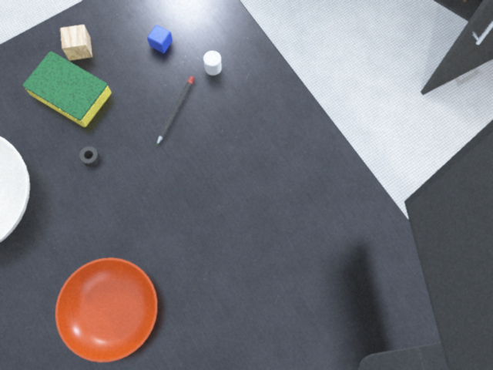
Can you tell how far the cylinder located at (212,62) is from the camera, in centimetres? Round it. Answer: 84 cm.
Can you tell how far the pen located at (176,109) is from the camera, in centimetres? Round it. Answer: 84 cm.
Can you tell how far the spot at pixel (101,304) is from the camera, in centimetres? Round it. Answer: 76 cm.
